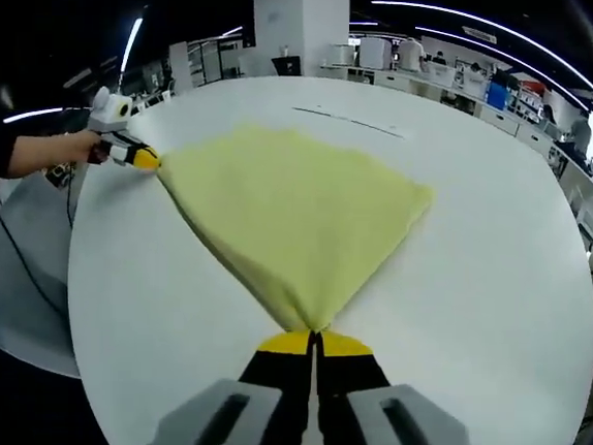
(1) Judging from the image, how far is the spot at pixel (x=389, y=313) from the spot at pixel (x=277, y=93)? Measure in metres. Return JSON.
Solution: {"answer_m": 0.763}
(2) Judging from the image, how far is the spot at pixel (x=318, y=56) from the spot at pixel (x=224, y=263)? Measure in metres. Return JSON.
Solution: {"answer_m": 3.175}
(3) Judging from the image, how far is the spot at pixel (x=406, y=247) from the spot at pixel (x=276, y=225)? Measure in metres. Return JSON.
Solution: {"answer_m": 0.115}
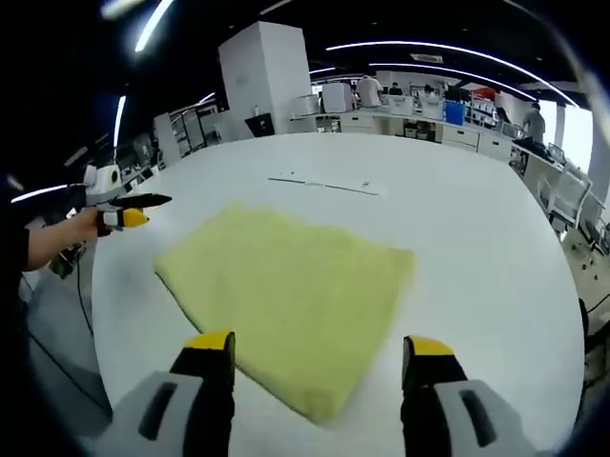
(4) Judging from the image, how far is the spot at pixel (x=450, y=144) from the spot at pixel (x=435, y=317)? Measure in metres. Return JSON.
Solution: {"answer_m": 2.144}
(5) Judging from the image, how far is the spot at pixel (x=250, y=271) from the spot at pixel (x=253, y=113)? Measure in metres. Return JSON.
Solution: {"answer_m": 3.160}
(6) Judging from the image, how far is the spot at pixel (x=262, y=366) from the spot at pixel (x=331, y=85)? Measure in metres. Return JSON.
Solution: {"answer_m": 2.638}
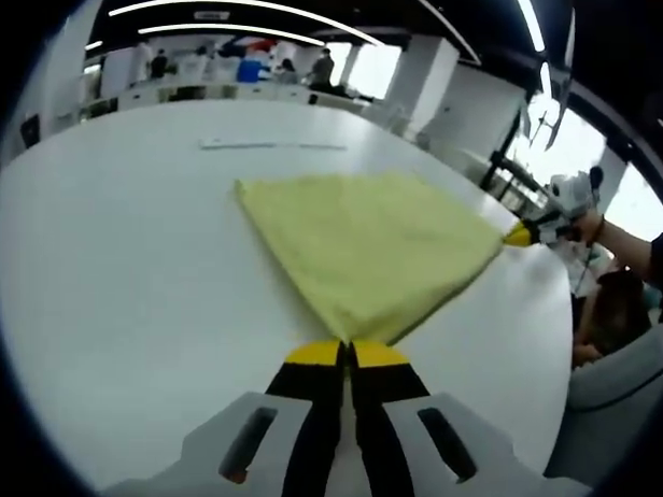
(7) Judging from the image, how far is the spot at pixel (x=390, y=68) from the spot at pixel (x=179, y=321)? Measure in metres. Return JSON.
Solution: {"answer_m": 5.571}
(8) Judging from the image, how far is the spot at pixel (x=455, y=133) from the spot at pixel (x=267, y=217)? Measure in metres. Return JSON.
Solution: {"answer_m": 4.767}
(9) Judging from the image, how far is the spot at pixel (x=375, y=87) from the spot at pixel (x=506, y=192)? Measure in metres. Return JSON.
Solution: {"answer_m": 4.244}
